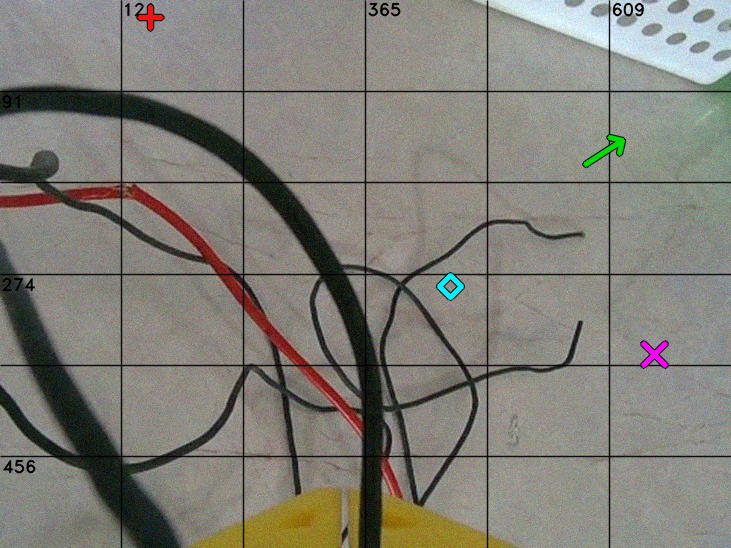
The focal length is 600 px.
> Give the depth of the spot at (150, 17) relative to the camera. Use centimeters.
Around 22.5 cm.
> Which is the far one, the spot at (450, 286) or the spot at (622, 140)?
The spot at (622, 140).
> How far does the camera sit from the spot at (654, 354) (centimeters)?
Around 24.9 cm.
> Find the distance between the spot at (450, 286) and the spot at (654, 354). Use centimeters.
Around 9.5 cm.
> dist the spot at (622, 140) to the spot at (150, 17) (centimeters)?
Around 21.9 cm.
